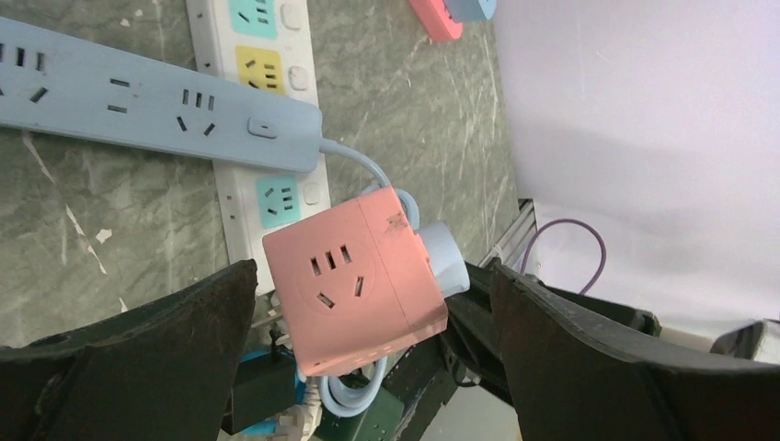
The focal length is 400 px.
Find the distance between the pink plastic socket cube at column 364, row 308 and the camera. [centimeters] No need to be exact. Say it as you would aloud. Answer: fifteen centimetres
